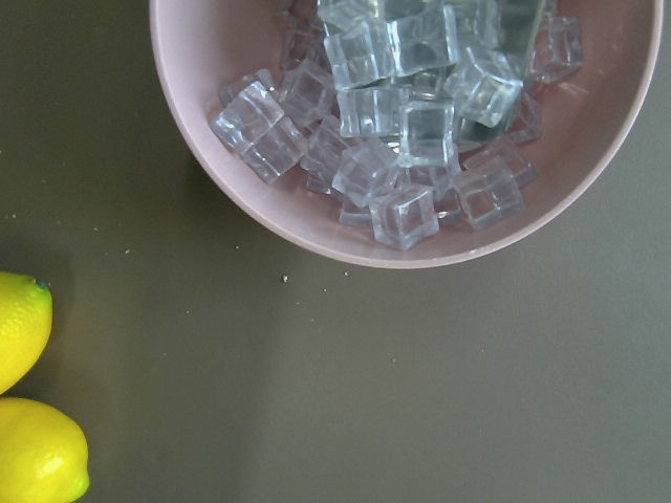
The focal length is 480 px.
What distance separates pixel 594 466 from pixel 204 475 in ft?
0.821

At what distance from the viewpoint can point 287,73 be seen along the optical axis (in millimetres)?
241

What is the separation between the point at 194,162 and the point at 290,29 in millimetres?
96

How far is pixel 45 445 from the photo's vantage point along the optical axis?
0.868 ft

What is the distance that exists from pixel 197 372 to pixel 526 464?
0.714 ft

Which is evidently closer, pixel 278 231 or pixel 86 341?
pixel 278 231

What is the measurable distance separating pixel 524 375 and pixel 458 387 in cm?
4.2

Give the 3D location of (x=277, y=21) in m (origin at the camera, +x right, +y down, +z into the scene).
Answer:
(-0.033, -0.125, 0.265)

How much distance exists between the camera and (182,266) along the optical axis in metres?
0.301

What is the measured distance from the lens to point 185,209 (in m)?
0.298

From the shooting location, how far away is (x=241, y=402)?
1.015 feet

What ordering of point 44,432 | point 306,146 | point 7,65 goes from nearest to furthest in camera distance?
point 306,146, point 44,432, point 7,65

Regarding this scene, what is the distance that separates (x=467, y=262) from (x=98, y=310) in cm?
23.2

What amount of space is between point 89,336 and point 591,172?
296 mm

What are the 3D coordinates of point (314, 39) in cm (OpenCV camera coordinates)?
(-1.2, -10.8, 24.8)

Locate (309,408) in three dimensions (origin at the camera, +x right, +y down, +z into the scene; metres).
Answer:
(-0.017, 0.101, 0.309)

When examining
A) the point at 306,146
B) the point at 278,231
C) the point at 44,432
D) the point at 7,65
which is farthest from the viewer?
the point at 7,65

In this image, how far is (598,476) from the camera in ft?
1.010

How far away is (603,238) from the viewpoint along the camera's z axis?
0.293 meters

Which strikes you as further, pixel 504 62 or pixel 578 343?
pixel 578 343

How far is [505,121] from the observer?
204 mm

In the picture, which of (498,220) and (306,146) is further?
(306,146)

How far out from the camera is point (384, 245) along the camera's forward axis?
22.2cm
